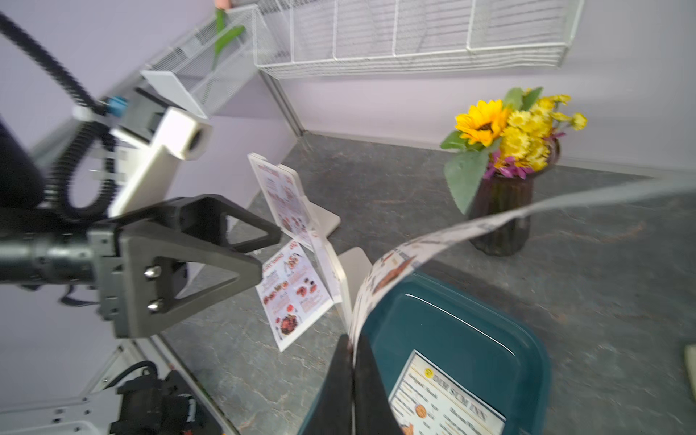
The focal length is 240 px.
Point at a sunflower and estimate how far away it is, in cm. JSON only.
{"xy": [482, 124], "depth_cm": 33.9}
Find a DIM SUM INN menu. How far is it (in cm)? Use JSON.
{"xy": [295, 298], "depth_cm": 54.7}
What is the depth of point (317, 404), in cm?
6.6
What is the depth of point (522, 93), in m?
0.30
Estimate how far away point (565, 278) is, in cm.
41.0
